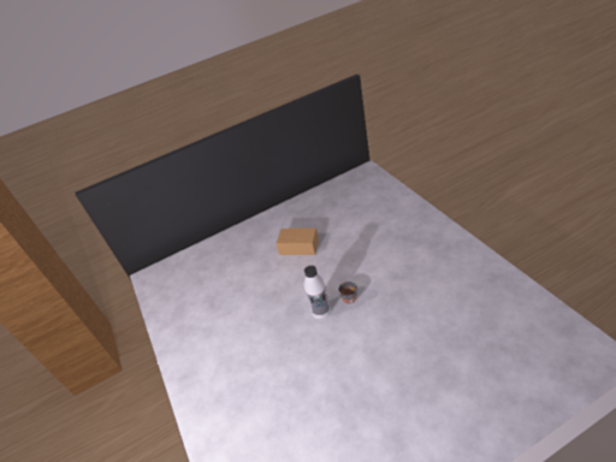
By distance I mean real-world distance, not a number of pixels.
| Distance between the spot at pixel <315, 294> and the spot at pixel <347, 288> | 5.1 inches |
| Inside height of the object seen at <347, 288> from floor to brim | 1.2 inches |
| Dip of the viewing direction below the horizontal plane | 41° |
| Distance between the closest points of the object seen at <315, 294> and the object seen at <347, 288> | 1.2 inches |
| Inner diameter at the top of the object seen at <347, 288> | 1.8 inches |
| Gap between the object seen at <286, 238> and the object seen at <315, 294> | 7.2 inches |
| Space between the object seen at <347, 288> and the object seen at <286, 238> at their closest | 6.7 inches |
